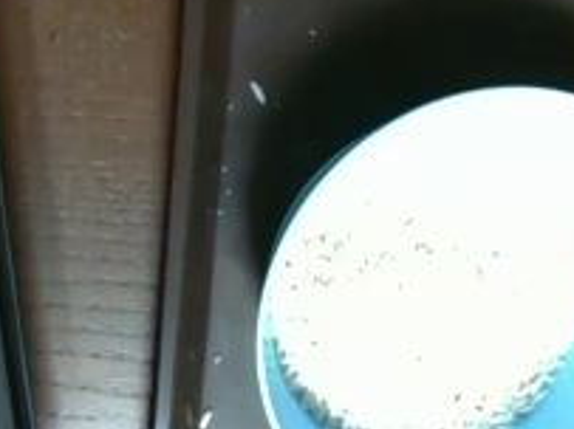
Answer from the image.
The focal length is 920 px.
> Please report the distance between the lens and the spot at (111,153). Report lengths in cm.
24.9 cm
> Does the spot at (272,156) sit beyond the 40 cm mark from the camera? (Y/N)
N
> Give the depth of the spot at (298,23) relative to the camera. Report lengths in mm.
251 mm
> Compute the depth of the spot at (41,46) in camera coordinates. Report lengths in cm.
23.9 cm
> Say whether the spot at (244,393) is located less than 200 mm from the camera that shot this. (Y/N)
N
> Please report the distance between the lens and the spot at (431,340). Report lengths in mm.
267 mm
